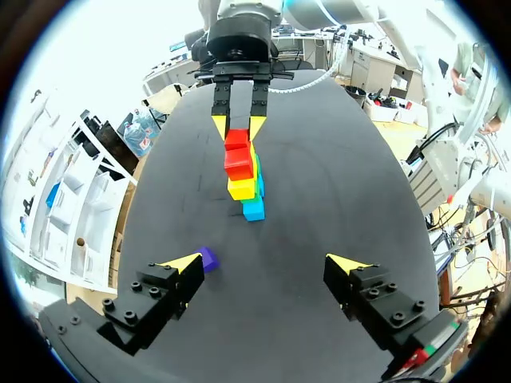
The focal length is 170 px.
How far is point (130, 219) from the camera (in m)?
0.32
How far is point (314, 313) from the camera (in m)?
0.20
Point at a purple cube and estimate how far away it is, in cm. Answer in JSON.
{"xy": [210, 262], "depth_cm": 22.9}
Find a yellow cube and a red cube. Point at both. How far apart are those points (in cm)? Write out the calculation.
Yellow cube: pixel (242, 189), depth: about 21.5 cm
Red cube: pixel (236, 140), depth: about 21.5 cm
Difference in the image plane: about 6.7 cm
Depth difference = 21.5 - 21.5 = 0.0 cm
Total distance = sqrt(difference in the image plane^2 + depth difference^2) = sqrt(6.7^2 + 0.0^2) = 6.7 cm
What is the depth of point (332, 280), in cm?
8.7
